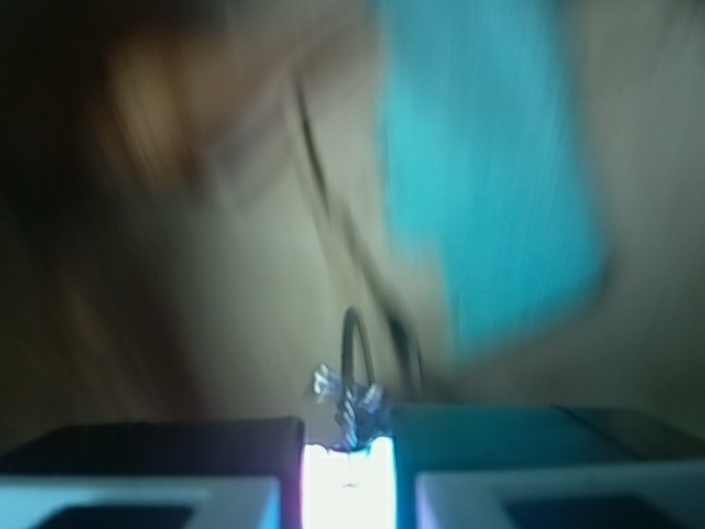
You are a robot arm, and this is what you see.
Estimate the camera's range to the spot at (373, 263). 130 mm.
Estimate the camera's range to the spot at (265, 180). 136 mm.
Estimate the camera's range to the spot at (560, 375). 120 mm.
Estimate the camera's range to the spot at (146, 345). 152 mm.
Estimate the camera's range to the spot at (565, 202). 116 mm.
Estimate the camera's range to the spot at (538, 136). 117 mm.
